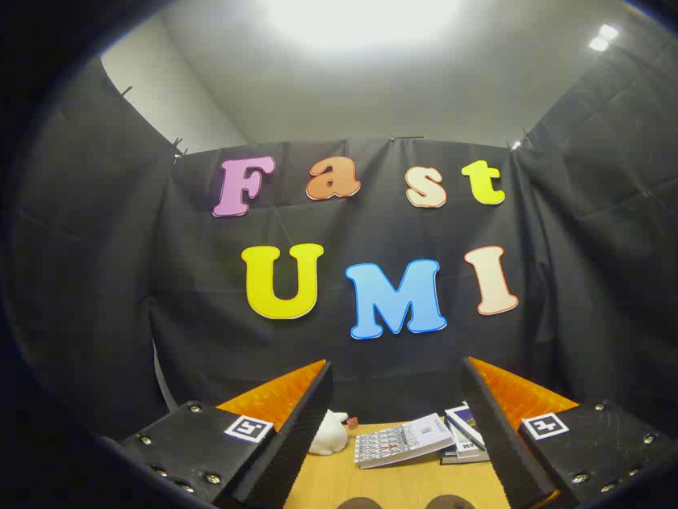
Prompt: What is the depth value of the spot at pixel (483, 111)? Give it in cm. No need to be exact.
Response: roughly 176cm

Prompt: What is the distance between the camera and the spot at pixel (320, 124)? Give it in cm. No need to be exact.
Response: roughly 226cm

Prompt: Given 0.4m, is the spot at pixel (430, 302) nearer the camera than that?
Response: no

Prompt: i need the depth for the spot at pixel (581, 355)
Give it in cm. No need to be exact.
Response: roughly 55cm

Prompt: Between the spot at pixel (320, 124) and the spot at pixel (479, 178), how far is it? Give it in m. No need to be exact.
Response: roughly 1.81m

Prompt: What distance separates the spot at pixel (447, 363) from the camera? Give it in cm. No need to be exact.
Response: roughly 82cm

